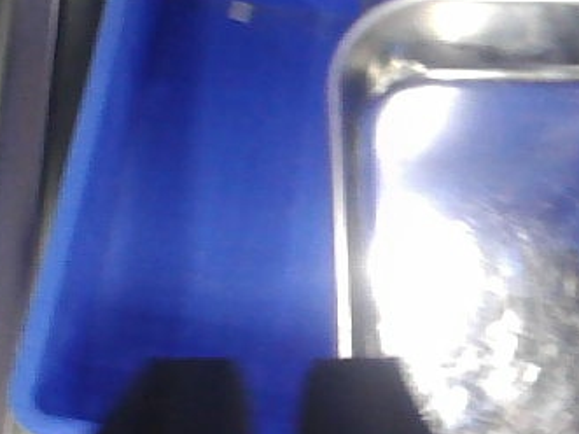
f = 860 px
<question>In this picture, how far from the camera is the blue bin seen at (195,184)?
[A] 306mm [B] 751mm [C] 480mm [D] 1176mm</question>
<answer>[B]</answer>
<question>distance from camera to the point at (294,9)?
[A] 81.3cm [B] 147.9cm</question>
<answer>[A]</answer>
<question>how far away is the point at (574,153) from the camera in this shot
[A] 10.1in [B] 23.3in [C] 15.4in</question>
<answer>[A]</answer>
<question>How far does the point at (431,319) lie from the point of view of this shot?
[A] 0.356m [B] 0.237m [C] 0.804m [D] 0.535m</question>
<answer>[B]</answer>
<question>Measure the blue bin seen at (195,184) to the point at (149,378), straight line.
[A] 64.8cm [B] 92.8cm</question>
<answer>[A]</answer>
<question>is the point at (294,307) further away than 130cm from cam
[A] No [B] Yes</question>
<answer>[A]</answer>
